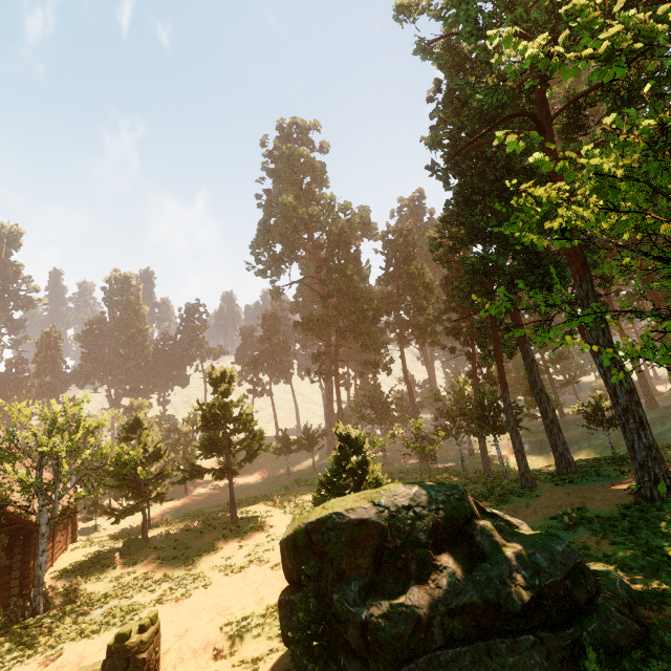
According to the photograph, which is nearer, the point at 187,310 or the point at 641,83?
the point at 641,83

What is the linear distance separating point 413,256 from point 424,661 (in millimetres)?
41495

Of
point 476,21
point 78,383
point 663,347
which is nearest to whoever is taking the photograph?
point 663,347

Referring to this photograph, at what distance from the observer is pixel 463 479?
2909 centimetres

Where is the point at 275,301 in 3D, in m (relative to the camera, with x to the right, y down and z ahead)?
(-13.61, -7.69, 75.75)

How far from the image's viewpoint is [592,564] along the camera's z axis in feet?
36.0

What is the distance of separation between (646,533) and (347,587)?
12.5 metres

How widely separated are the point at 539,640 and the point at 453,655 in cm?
168

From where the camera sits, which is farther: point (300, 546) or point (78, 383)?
point (78, 383)

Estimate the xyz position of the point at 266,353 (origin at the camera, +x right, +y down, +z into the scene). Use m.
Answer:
(-12.98, 3.47, 63.41)

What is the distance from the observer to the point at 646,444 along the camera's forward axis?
15.3 metres

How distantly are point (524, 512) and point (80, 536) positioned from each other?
3573 cm

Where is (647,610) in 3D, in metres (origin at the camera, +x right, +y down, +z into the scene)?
(7.50, 6.62, 8.07)

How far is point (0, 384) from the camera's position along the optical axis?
211 feet

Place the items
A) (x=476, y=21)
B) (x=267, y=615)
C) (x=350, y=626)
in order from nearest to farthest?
1. (x=350, y=626)
2. (x=267, y=615)
3. (x=476, y=21)

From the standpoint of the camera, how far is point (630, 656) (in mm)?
6582

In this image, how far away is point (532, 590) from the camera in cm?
688

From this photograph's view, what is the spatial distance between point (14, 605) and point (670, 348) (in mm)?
27226

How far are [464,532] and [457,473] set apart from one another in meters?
27.7

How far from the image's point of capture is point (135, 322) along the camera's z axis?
233 feet

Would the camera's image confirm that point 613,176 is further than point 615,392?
No

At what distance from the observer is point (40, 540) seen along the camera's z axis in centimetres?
1638

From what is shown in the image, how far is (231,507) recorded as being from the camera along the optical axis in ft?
78.7
